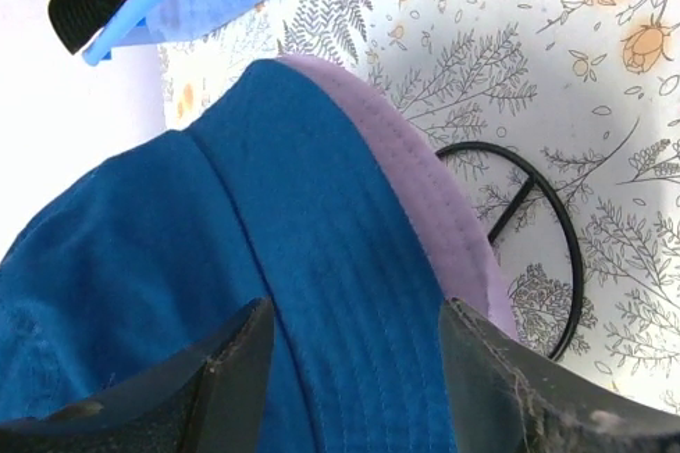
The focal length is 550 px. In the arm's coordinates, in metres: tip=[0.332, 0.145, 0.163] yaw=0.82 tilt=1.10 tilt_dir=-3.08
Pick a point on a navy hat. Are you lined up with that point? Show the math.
Navy hat: pixel (281, 199)
Spot straight below the gripper: (476, 274)
Error right in the picture ~ -0.044 m
Error up in the picture ~ 0.023 m
Picture right, in the arm's axes = (cos(yaw), sin(yaw)) = (cos(0.82), sin(0.82)) = (0.682, 0.731)
Picture up, in the arm's axes = (-sin(yaw), cos(yaw)) = (-0.731, 0.682)
Move = error right * picture right + error up * picture up = -0.044 * (0.682, 0.731) + 0.023 * (-0.731, 0.682) = (-0.047, -0.016) m
Target = tip + move = (0.332, 0.145) + (-0.047, -0.016) = (0.285, 0.129) m
Length of the move = sqrt((-0.047)**2 + (-0.016)**2) = 0.050 m
Lined up (within 0.02 m)? 0.050 >= 0.02, so no
